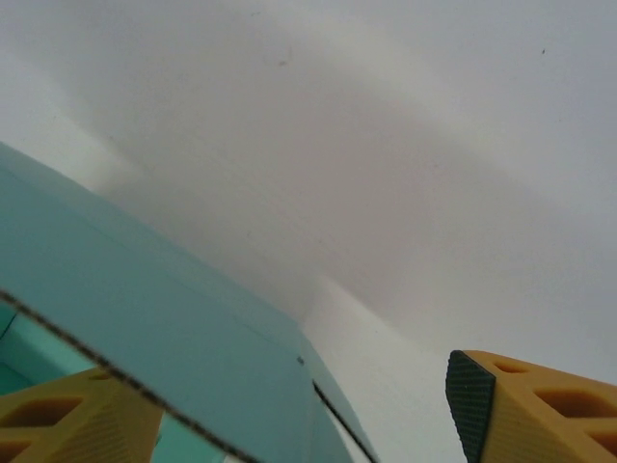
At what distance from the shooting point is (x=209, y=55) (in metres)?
0.233

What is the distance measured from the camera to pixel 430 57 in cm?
23.9

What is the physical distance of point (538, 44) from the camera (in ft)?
0.797

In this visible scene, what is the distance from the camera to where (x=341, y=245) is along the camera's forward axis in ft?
0.726

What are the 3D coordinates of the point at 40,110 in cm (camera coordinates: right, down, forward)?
(-16.2, -7.3, 22.4)

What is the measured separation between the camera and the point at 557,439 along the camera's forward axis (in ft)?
0.189

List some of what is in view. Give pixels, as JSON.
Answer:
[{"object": "paper box", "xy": [163, 318]}]

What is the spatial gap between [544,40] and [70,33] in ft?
0.990

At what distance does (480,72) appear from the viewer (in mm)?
239

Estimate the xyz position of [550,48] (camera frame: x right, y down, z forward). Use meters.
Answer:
(0.157, -0.119, 0.243)

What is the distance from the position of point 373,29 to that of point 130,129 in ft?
0.539

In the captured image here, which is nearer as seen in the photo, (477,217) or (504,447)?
(504,447)

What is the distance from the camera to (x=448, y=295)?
0.220 metres

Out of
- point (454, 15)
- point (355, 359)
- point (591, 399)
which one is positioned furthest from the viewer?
point (454, 15)

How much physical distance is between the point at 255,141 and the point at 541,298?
194 mm

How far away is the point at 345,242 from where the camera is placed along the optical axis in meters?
0.222

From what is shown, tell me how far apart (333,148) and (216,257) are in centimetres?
9.5

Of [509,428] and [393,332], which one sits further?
[393,332]
